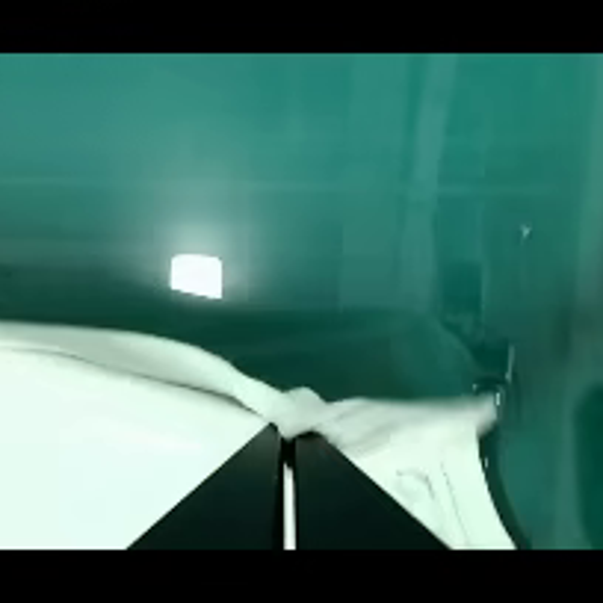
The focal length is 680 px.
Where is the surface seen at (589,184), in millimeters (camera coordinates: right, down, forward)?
(137, -55, 340)

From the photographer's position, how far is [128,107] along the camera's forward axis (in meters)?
0.379

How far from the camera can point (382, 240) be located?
0.354m

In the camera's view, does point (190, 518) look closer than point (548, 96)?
Yes

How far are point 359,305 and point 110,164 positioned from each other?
160 mm

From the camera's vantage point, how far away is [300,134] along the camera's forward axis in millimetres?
364

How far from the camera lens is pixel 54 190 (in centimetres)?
38.2

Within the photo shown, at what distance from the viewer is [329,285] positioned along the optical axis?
1.164ft

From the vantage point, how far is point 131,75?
37.9 centimetres

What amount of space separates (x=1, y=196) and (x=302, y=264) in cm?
17.9

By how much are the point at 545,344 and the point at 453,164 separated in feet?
0.328

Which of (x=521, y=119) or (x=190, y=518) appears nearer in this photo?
(x=190, y=518)

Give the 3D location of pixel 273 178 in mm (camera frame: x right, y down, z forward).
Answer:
(-15, -65, 363)

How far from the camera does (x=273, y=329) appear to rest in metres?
0.357

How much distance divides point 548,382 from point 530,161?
109 millimetres

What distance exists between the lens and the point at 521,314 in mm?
340

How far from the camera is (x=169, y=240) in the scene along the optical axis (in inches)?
14.47

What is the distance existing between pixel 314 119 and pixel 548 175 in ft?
0.392

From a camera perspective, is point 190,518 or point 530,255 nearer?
point 190,518

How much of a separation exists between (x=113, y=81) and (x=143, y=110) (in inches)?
0.98

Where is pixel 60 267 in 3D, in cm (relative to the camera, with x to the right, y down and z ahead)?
(-13.6, -1.9, 37.6)
